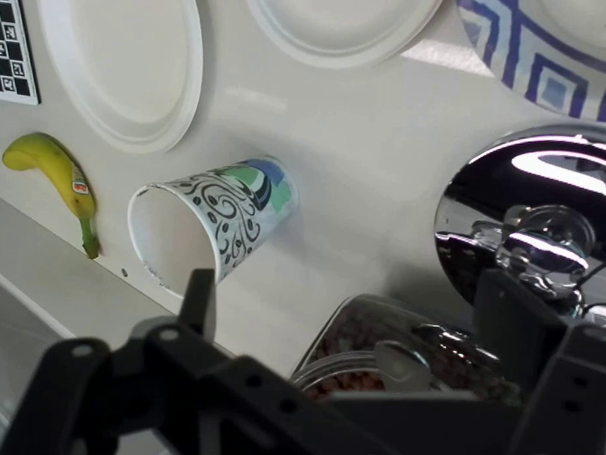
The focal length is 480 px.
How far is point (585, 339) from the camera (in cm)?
11.2
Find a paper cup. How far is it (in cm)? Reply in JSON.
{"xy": [206, 216], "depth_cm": 30.1}
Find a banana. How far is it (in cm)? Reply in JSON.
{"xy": [33, 152], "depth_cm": 57.7}
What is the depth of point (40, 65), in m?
0.544
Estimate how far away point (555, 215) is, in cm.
26.6
